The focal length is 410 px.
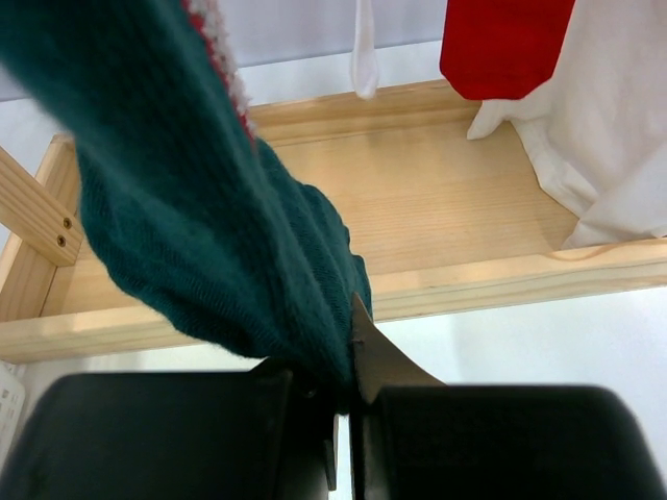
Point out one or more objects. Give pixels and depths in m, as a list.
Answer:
- low shelf (438, 198): 0.393 m

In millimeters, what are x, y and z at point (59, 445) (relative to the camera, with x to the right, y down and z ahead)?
(-22, 15, 31)

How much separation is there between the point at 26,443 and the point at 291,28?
1.994 ft

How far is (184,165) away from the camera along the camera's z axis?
0.074 meters

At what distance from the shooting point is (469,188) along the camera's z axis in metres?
0.397

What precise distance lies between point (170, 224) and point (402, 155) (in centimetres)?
37.3

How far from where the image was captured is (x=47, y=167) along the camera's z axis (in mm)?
405

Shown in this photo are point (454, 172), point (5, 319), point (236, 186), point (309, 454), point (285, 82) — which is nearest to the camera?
point (309, 454)

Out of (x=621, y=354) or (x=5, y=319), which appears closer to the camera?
(x=621, y=354)

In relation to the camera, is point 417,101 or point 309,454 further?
point 417,101

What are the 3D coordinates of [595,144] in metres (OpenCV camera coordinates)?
(0.208, -0.086, 0.326)

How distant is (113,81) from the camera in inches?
2.50

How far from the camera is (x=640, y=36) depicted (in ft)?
0.887

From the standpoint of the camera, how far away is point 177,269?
88mm

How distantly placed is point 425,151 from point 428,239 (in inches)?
4.38

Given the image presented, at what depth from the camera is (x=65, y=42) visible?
0.195 feet

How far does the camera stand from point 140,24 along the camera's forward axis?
0.062m

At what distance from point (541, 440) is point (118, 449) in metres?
0.033
